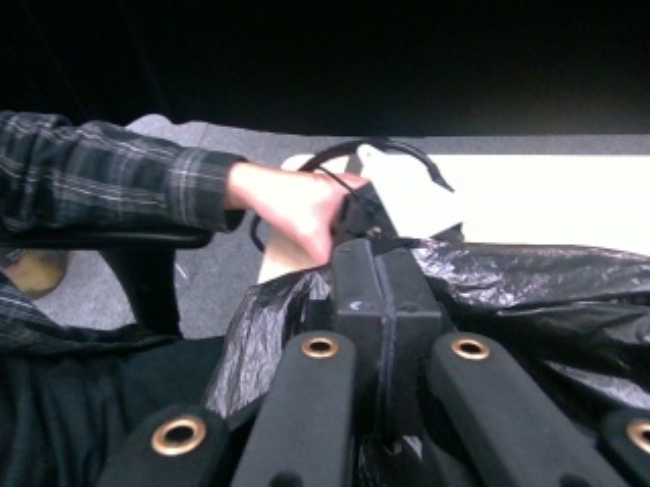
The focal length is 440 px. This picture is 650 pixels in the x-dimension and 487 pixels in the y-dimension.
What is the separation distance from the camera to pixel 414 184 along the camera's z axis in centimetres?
30.4

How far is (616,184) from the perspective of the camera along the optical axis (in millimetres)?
478

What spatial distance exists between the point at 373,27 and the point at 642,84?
0.660m

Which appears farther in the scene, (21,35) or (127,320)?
(127,320)

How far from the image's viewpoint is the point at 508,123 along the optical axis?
1.142 m

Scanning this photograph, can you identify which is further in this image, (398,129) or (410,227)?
(398,129)

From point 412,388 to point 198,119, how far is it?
4.139 ft

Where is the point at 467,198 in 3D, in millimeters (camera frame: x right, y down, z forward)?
(154, -48, 479)

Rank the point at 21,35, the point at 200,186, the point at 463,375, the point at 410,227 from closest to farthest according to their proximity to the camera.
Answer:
1. the point at 463,375
2. the point at 410,227
3. the point at 200,186
4. the point at 21,35

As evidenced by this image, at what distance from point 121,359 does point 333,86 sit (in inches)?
33.77

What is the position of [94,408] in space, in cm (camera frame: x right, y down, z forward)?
(-20.0, 14.3, 38.2)

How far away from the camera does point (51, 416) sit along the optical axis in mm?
350

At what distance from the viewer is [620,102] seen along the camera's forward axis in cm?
108.6

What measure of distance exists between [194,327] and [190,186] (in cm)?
83.3

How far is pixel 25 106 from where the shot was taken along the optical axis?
0.996m

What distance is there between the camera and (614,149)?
1306mm

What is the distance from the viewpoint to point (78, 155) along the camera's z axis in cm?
39.3
